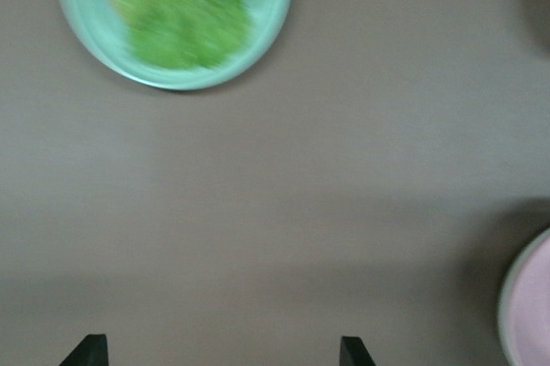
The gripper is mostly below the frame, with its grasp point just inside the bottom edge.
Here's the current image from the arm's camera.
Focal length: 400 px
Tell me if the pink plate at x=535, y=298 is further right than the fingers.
yes
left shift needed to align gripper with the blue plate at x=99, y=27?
yes
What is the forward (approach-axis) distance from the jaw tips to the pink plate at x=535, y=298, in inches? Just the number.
7.8
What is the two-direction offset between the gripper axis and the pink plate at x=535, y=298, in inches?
10.9 right / 1.4 down
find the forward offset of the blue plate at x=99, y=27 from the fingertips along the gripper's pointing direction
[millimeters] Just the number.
198
